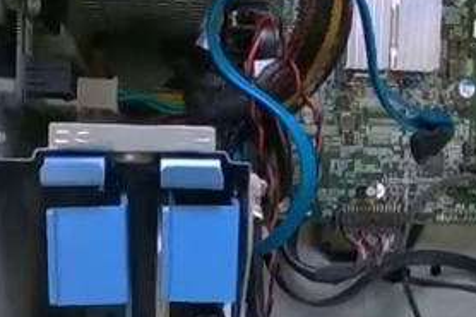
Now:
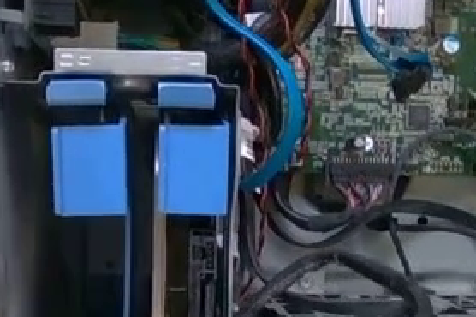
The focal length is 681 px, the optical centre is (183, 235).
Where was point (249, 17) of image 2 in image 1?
[257, 66]
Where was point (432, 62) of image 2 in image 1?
[450, 113]
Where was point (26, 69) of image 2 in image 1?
[18, 134]
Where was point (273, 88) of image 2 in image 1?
[283, 147]
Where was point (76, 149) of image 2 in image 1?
[72, 231]
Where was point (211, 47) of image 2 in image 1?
[216, 95]
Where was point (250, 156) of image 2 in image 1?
[259, 214]
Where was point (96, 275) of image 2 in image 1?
out of view
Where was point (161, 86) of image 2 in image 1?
[165, 164]
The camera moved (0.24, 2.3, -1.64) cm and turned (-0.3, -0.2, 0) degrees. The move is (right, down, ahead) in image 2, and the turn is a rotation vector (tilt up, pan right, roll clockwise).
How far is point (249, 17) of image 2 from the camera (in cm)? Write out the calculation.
In image 1: (257, 66)
Lens distortion: small
With the camera's turn undone = (257, 66) rotated by (0.3, 0.2, 0) degrees = (260, 62)
Shift in y = 62 - 17 = 45 px
Pixels from centre = 62 - 235 = -173 px
Depth = (focal length * move down - pixels from centre * move ahead) / shift = (681 * 2.3 - (-173) * (-1.64)) / 45 = (1566.3 - 283.72) / 45 = 1282.58 / 45 = 28.5 cm
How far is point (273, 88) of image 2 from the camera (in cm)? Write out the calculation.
In image 1: (283, 147)
Lens distortion: small
With the camera's turn undone = (283, 147) rotated by (0.3, 0.2, 0) degrees = (285, 143)
Shift in y = 143 - 88 = 55 px
Pixels from centre = 143 - 235 = -92 px
Depth = (focal length * move down - pixels from centre * move ahead) / shift = (681 * 2.3 - (-92) * (-1.64)) / 55 = (1566.3 - 150.88) / 55 = 1415.42 / 55 = 25.7 cm
